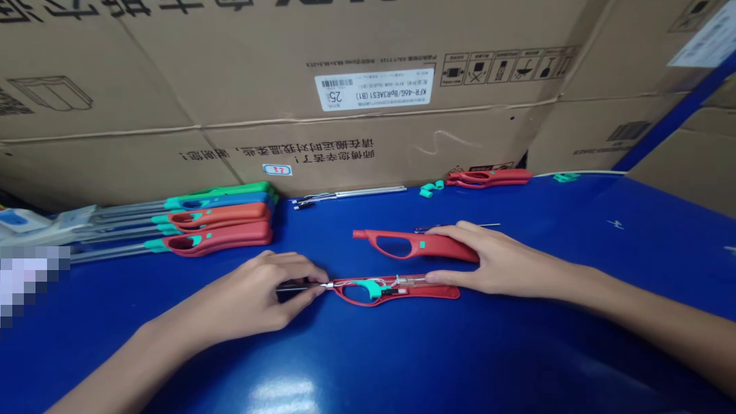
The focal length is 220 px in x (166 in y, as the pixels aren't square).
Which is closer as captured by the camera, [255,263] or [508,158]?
[255,263]

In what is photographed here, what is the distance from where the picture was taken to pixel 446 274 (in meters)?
0.221

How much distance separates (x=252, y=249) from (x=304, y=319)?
0.515 feet

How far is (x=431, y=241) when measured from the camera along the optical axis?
0.240 metres

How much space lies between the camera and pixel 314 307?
0.221 m

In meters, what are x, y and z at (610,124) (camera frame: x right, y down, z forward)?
(0.422, -0.188, 0.374)

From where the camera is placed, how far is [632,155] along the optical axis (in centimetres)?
42.5

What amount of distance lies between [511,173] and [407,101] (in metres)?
0.258

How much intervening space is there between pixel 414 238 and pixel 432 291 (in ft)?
0.251

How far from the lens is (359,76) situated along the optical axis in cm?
27.0

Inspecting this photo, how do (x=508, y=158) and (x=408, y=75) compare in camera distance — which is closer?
(x=408, y=75)

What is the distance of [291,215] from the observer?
14.87 inches

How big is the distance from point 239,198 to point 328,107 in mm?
221

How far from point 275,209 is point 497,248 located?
332mm

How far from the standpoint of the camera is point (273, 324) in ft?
0.583

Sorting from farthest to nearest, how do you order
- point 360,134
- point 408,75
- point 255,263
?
point 360,134 → point 408,75 → point 255,263

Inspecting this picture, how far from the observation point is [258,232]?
0.299m

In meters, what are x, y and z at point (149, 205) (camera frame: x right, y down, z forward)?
(-0.336, -0.002, 0.351)

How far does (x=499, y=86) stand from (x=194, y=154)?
1.468ft

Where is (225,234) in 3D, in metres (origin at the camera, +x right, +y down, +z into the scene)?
(-0.190, 0.049, 0.298)

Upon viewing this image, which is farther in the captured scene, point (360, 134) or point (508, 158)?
point (508, 158)

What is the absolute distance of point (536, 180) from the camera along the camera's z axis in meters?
0.436

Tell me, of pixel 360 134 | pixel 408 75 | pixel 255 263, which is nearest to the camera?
pixel 255 263
